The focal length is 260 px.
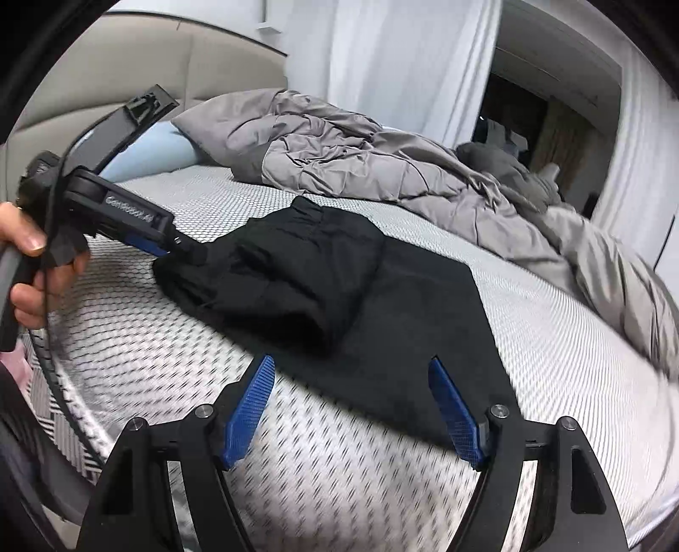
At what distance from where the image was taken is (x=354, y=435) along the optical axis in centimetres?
14.5

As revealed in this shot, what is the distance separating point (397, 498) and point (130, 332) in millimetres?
219

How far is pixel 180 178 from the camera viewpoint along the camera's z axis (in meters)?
0.536

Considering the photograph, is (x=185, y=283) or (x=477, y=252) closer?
(x=185, y=283)

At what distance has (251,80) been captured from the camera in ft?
3.823

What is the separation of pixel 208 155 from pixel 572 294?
113.3cm

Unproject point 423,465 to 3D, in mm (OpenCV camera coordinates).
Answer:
(48, 107, 134)

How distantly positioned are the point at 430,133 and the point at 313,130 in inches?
50.63

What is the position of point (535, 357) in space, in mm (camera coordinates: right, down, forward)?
(228, 76, 252)

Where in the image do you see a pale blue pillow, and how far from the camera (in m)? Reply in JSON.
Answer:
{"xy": [153, 149], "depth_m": 0.532}

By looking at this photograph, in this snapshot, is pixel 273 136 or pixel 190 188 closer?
pixel 190 188

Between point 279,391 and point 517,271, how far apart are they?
1.860 ft

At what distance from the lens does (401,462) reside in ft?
0.439

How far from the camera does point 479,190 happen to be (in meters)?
0.626

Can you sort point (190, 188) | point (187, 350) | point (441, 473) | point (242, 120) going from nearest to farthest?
point (441, 473) → point (187, 350) → point (190, 188) → point (242, 120)

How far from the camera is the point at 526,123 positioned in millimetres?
2832

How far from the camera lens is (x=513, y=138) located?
9.743 feet

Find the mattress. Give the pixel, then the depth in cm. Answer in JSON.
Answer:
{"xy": [552, 382], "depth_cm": 21.8}

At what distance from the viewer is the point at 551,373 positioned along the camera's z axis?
23.3cm
